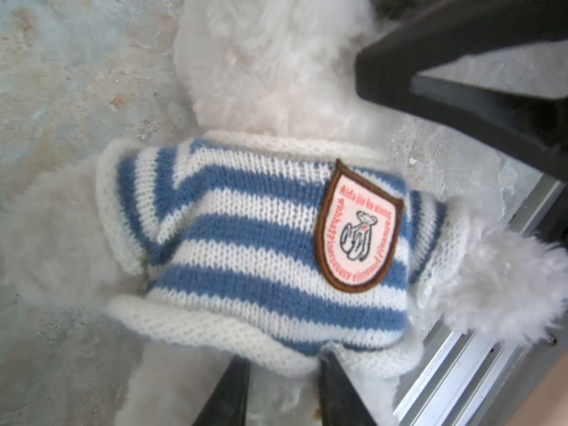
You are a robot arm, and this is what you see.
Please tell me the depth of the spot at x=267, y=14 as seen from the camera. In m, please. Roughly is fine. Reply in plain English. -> Seen from the camera, the spot at x=267, y=14 lies at a depth of 0.08 m.
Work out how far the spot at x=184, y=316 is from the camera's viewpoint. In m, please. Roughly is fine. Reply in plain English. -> Seen from the camera, the spot at x=184, y=316 lies at a depth of 0.07 m.
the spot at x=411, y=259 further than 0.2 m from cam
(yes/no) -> No
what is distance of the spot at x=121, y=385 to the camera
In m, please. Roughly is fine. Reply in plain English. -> The z-distance from the camera to the spot at x=121, y=385 is 0.13 m.
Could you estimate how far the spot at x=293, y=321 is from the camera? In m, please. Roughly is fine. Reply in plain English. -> Measured from the camera, the spot at x=293, y=321 is 0.07 m away.
